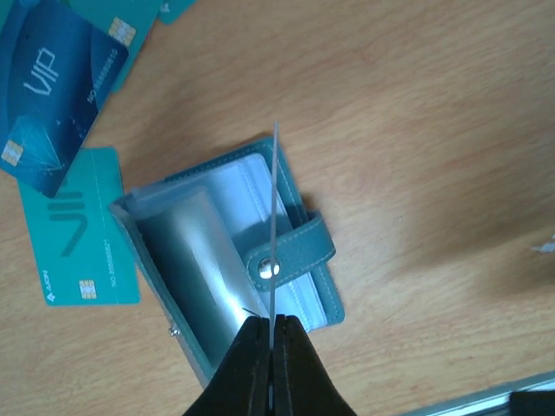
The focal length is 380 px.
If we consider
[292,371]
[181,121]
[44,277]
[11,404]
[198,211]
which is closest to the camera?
[292,371]

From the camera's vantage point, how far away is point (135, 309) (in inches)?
8.11

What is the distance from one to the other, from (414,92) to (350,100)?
0.03 metres

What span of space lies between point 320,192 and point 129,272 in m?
0.11

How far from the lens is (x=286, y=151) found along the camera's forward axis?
181 mm

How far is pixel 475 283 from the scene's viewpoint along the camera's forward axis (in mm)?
199

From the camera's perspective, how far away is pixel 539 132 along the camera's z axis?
6.96 inches

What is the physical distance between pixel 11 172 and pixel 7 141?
15 millimetres

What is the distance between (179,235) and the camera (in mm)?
156

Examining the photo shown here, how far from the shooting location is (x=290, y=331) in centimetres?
8.3

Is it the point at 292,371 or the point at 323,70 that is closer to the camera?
the point at 292,371

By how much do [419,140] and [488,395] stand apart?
0.15 meters

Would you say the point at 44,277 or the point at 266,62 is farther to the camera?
the point at 44,277

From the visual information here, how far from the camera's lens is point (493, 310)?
0.665 feet

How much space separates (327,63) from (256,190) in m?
0.07

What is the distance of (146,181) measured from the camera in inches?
7.32

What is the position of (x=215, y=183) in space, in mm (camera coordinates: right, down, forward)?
(-28, -11, 169)

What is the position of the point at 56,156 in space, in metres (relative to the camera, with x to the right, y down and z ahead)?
(-0.108, -0.025, 0.181)

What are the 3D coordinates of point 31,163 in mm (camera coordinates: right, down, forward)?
(-121, -22, 183)

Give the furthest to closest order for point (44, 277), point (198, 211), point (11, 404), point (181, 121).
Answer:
point (11, 404) > point (44, 277) > point (181, 121) > point (198, 211)

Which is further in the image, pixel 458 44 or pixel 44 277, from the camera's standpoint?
pixel 44 277

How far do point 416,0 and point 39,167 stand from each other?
7.55 inches

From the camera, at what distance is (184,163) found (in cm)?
18.3
